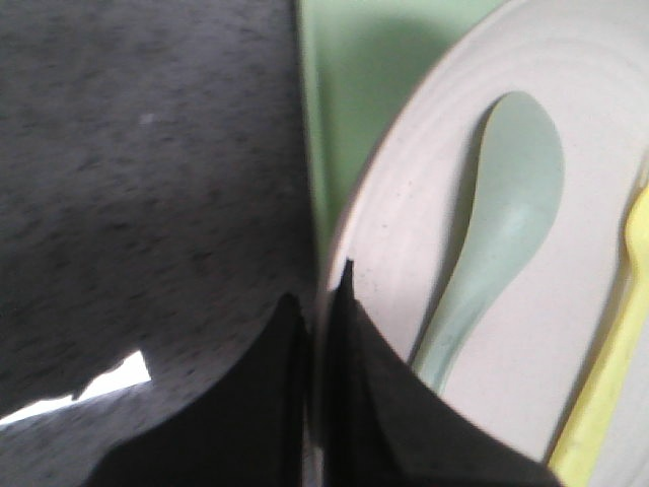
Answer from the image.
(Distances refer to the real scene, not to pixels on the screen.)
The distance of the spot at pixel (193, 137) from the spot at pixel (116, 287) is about 6.5cm.
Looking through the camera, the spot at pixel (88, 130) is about 18.0cm away.
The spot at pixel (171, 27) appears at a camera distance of 19.8cm.
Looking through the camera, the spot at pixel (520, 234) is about 17.7cm away.
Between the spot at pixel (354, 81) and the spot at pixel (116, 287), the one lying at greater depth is the spot at pixel (354, 81).
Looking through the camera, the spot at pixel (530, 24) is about 15.3cm away.
